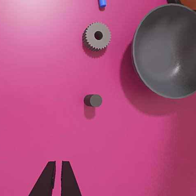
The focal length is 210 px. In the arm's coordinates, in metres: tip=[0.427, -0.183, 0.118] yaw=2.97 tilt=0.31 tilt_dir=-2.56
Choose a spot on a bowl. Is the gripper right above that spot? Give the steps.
Bowl: pixel (173, 51)
Going straight down, the gripper lands at: (39, 128)
Error right in the image ≈ 0.254 m
Error up in the image ≈ 0.133 m
Image right, in the arm's axes = (cos(yaw), sin(yaw)) = (cos(2.97), sin(2.97)) = (-0.985, 0.171)
Image up, in the arm's axes = (-sin(yaw), cos(yaw)) = (-0.171, -0.985)
Move = error right · image right + error up · image up = 0.254 · (-0.985, 0.171) + 0.133 · (-0.171, -0.985) = (-0.273, -0.088) m
New position = tip + move = (0.427, -0.183) + (-0.273, -0.088) = (0.154, -0.271) m
Length of the move = √((-0.273)² + (-0.088)²) = 0.287 m
Lined up (within 0.02 m)? 0.287 ≥ 0.02, so no
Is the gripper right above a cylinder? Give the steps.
Cylinder: pixel (93, 100)
Going straight down, the gripper lands at: (39, 128)
Error right in the image ≈ 0.083 m
Error up in the image ≈ 0.044 m
Image right, in the arm's axes = (cos(yaw), sin(yaw)) = (cos(2.97), sin(2.97)) = (-0.985, 0.171)
Image up, in the arm's axes = (-sin(yaw), cos(yaw)) = (-0.171, -0.985)
Move = error right · image right + error up · image up = 0.083 · (-0.985, 0.171) + 0.044 · (-0.171, -0.985) = (-0.089, -0.029) m
New position = tip + move = (0.427, -0.183) + (-0.089, -0.029) = (0.338, -0.212) m
Length of the move = √((-0.089)² + (-0.029)²) = 0.094 m
Lined up (within 0.02 m)? 0.094 ≥ 0.02, so no
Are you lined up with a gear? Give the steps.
Gear: pixel (101, 35)
Going straight down, the gripper lands at: (39, 128)
Error right in the image ≈ 0.107 m
Error up in the image ≈ 0.152 m
Image right, in the arm's axes = (cos(yaw), sin(yaw)) = (cos(2.97), sin(2.97)) = (-0.985, 0.171)
Image up, in the arm's axes = (-sin(yaw), cos(yaw)) = (-0.171, -0.985)
Move = error right · image right + error up · image up = 0.107 · (-0.985, 0.171) + 0.152 · (-0.171, -0.985) = (-0.131, -0.131) m
New position = tip + move = (0.427, -0.183) + (-0.131, -0.131) = (0.296, -0.314) m
Length of the move = √((-0.131)² + (-0.131)²) = 0.185 m
Lined up (within 0.02 m)? 0.185 ≥ 0.02, so no
